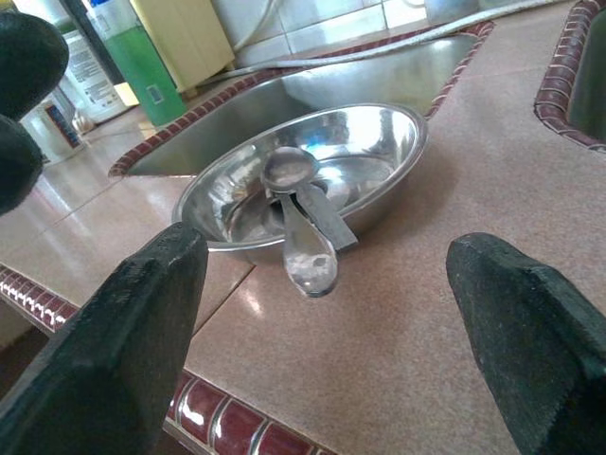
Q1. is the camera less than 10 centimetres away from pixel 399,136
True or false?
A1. false

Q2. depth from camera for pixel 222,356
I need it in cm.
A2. That's 14.5 centimetres.

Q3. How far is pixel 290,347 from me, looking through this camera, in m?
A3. 0.137 metres, roughly.

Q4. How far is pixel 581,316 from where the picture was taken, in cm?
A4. About 6.2 centimetres from the camera.

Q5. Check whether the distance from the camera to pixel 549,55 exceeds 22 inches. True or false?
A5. false

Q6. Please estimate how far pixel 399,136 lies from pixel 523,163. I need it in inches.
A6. Close to 2.4 inches.

